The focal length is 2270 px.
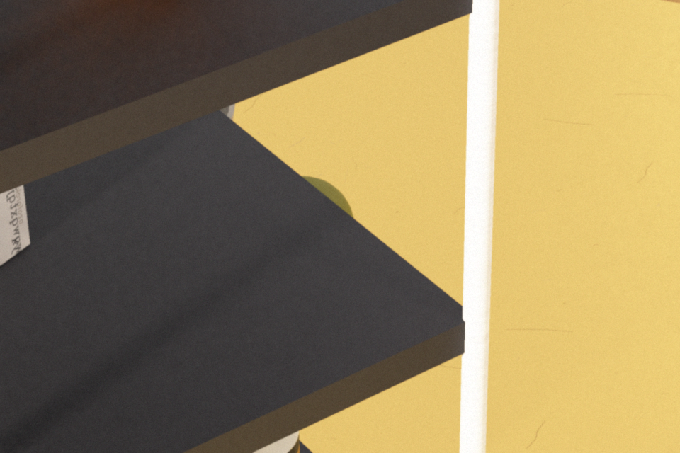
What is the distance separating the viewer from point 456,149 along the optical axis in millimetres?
1361

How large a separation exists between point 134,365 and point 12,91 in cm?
17.4

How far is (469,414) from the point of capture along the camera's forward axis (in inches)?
37.86

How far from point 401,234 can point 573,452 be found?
0.205 m

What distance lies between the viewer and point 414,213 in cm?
130.8

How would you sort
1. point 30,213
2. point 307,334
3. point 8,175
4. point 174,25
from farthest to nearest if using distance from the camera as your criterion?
1. point 30,213
2. point 307,334
3. point 174,25
4. point 8,175

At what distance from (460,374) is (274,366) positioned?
11.46 inches

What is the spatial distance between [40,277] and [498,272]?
1.203 feet

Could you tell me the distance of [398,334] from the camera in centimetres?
92.9

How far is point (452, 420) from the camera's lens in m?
1.160

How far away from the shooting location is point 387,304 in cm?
94.5

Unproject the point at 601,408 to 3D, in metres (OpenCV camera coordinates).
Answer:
(0.134, 0.094, 1.166)

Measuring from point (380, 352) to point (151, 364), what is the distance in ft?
0.305

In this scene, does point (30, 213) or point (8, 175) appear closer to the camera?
point (8, 175)

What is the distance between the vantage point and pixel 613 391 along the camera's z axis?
46.33 inches

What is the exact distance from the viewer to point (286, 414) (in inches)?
35.31

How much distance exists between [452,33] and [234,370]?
0.599 meters

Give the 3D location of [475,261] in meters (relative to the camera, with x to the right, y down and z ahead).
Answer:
(0.055, 0.014, 0.914)

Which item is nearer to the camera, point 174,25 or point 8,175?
point 8,175

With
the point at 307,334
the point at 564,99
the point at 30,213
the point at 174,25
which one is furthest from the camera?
the point at 564,99

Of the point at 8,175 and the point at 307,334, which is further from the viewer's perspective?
the point at 307,334

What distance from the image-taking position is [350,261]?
970mm

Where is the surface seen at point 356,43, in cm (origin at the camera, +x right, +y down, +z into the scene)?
(0.6, -6.6, 82.1)
